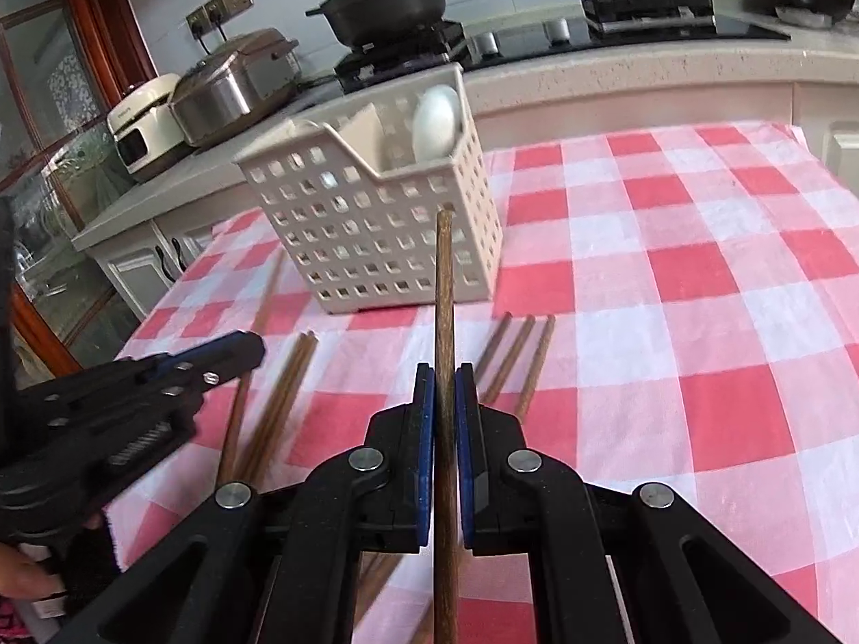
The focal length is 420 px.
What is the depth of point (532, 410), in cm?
21.2
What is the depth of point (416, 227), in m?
0.262
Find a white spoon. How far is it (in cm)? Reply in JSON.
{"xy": [437, 121], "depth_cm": 26.6}
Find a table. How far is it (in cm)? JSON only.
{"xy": [749, 316], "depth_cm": 20.5}
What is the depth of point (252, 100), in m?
0.799
